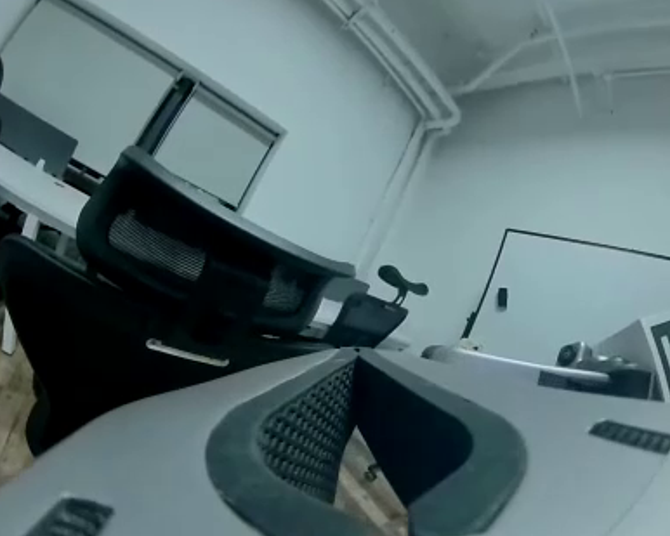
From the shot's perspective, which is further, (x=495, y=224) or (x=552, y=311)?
(x=495, y=224)

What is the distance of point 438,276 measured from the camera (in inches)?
75.59

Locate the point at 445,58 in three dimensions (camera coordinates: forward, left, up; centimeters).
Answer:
(201.0, -111.9, 210.4)

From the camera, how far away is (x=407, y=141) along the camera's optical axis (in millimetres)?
2248

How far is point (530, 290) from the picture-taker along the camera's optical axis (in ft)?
4.186

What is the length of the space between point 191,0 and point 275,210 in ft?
5.177

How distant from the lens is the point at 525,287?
1.302 m

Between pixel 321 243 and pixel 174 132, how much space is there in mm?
1341

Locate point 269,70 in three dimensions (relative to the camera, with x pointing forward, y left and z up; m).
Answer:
(1.482, 0.476, 1.347)

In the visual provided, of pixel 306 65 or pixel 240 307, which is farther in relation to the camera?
pixel 306 65

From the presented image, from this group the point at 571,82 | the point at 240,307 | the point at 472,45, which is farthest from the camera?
the point at 472,45

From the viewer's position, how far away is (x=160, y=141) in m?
1.443

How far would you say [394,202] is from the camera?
90.79 inches

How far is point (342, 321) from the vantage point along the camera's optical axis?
143.3 centimetres

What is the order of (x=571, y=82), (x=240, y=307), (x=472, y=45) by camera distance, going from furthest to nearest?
1. (x=472, y=45)
2. (x=571, y=82)
3. (x=240, y=307)

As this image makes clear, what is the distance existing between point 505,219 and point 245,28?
2298 mm

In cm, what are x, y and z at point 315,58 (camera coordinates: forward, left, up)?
(160.0, 17.4, 157.1)

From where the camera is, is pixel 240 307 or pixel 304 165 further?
pixel 304 165

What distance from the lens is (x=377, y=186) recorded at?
2205 mm

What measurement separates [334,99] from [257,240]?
2.018m

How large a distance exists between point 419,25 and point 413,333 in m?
2.778

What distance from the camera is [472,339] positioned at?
1.439m

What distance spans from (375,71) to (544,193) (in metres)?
1.710
